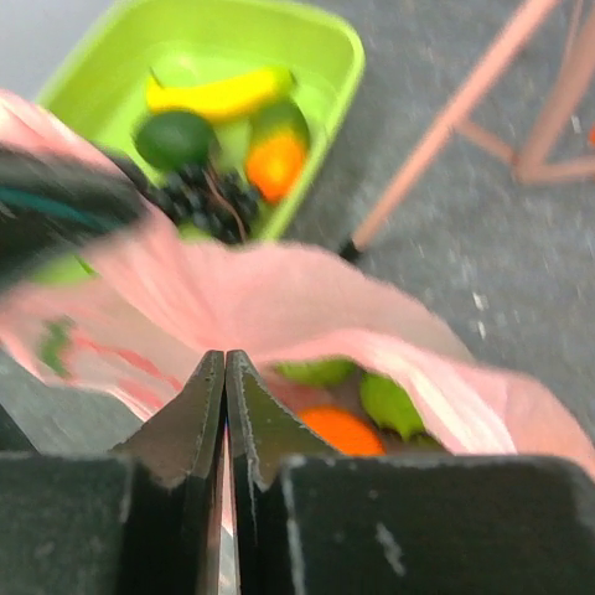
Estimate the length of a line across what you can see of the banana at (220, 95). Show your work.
Real span: about 14.6 cm
Opposite edges: (147, 99), (288, 93)
Span in pixels = sqrt((288 - 147)^2 + (99 - 93)^2) = 141 px
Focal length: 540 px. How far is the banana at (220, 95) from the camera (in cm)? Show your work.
Distance from the camera = focal length * real span / span in pixels = 540 * 14.6 / 141 = 55.9 cm
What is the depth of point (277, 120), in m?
0.485
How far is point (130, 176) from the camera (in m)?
0.126
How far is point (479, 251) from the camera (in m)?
0.461
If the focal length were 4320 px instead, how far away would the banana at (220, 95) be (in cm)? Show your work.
Distance from the camera = focal length * real span / span in pixels = 4320 * 14.6 / 141 = 447.3 cm
